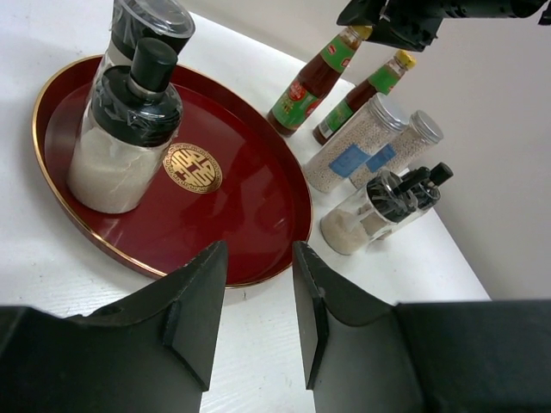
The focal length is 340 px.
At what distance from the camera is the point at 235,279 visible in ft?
1.05

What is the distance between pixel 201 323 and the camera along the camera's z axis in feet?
0.33

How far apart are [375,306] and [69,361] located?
58mm

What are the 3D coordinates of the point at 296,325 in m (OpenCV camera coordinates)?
(0.028, 0.116, 0.339)

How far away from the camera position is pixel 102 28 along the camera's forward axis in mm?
421

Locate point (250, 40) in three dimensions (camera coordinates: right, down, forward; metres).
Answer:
(-0.038, -0.338, 0.661)

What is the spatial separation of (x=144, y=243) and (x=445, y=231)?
2.073 feet

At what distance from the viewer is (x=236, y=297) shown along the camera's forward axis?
0.32 m

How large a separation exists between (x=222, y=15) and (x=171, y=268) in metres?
0.56

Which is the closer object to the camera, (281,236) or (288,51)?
(281,236)

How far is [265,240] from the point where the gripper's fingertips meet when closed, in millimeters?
225

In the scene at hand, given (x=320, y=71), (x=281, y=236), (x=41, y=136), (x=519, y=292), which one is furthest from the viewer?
(x=519, y=292)

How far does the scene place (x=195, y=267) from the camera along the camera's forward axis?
0.11 m

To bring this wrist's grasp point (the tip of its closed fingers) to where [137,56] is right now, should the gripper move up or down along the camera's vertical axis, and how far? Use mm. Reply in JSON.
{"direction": "up", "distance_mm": 111}

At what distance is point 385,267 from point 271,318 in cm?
23.7

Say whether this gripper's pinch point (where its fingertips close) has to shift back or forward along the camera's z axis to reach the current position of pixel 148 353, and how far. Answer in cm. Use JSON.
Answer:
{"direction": "back", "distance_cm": 9.0}

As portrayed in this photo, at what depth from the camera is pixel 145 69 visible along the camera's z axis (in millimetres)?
204

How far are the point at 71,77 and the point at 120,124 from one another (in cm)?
16.5

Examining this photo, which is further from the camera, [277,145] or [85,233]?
[277,145]

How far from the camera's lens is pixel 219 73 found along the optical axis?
1.716 ft

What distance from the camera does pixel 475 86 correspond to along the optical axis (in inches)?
28.42

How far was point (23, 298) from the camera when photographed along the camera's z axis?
0.22 meters

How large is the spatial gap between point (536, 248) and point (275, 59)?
2.065 feet

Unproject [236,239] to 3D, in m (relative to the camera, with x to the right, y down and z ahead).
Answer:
(-0.034, 0.030, 0.350)

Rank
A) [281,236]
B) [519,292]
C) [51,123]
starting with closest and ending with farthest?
1. [51,123]
2. [281,236]
3. [519,292]

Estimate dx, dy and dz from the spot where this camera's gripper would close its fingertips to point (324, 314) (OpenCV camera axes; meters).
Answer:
(0.017, 0.006, -0.078)

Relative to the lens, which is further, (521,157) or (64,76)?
(521,157)
